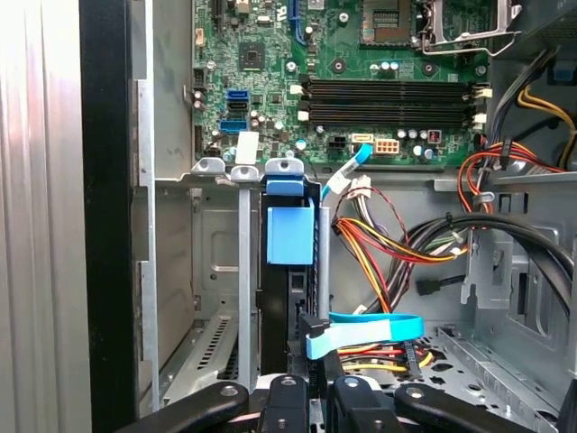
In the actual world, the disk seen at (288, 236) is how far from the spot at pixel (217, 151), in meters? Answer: 0.157 m.
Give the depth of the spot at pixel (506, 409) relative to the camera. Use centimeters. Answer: 20.9 cm.
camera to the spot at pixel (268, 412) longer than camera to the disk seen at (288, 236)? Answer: No.
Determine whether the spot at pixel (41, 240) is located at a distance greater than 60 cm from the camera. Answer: No.
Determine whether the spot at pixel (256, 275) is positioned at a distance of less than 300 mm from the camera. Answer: Yes.
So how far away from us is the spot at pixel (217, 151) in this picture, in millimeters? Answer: 294 mm.
